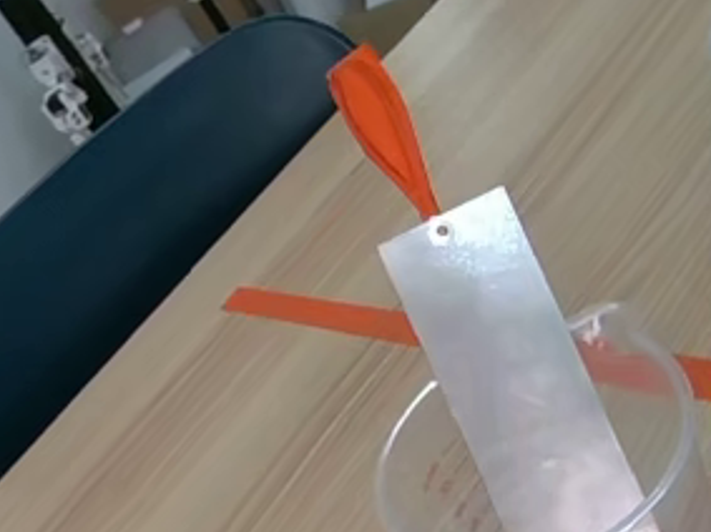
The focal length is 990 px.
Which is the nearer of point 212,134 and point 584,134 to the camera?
point 584,134

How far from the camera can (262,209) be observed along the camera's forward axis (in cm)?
68.2

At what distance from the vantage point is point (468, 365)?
1.022 feet

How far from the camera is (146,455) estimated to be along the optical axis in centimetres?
52.4

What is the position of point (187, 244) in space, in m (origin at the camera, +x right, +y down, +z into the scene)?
(-0.128, -0.016, 0.747)

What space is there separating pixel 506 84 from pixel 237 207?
0.227 meters

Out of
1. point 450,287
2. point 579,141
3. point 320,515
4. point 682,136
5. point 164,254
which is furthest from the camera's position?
point 164,254

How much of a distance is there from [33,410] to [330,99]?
0.325 metres

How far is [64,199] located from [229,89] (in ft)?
0.503

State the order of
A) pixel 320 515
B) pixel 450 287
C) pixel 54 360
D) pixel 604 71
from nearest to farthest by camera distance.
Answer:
1. pixel 450 287
2. pixel 320 515
3. pixel 604 71
4. pixel 54 360

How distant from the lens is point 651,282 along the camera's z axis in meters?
0.443

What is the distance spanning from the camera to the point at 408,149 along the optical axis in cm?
31.7

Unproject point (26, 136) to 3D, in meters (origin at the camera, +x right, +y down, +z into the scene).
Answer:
(-0.660, -0.261, 1.969)

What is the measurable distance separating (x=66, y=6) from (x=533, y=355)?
2.284 meters

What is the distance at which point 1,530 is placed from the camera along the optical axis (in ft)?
1.754

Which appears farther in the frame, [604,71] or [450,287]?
[604,71]

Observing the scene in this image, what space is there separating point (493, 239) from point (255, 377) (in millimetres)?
250

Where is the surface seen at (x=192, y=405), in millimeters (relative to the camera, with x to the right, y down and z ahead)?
(-91, 77, 541)

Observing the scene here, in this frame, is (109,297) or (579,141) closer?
(579,141)

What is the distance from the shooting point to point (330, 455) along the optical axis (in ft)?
1.488

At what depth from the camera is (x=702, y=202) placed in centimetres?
47.1

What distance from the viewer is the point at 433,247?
315 mm

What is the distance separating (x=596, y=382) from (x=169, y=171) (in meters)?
0.506
